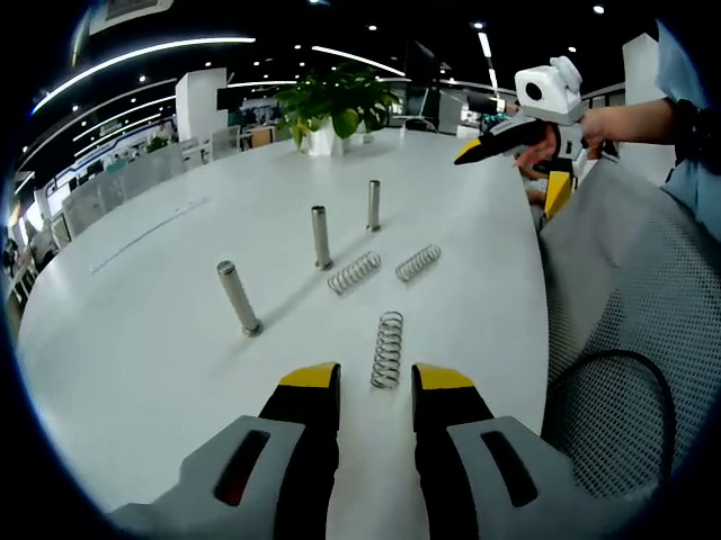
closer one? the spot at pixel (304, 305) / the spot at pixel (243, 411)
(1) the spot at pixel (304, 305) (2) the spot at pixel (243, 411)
(2)
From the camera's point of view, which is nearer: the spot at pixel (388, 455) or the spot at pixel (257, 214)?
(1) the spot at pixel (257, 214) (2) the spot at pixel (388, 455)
(2)
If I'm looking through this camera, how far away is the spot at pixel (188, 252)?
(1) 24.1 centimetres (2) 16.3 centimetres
(1)
